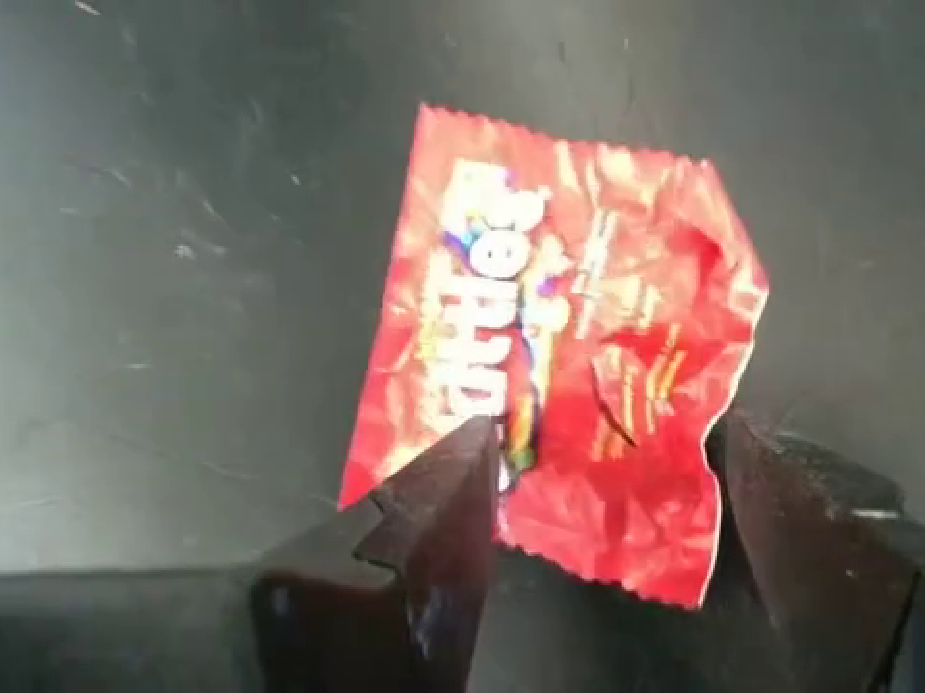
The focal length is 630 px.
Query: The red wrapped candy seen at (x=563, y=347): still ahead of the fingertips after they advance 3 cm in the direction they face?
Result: No.
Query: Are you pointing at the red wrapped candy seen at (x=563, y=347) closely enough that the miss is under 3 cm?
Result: Yes.
